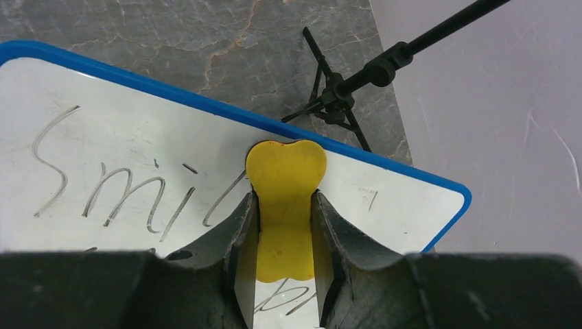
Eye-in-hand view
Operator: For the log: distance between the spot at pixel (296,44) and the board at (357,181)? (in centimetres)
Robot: approx. 24.7 centimeters
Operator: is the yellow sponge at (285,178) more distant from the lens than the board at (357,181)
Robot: no
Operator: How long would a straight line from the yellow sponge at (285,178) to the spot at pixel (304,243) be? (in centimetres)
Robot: approx. 3.5 centimeters
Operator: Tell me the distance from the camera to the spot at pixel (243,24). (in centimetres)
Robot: approx. 34.7 centimeters
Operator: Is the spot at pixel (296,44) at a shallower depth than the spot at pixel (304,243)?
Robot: no
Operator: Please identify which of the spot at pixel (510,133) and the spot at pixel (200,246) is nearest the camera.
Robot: the spot at pixel (200,246)
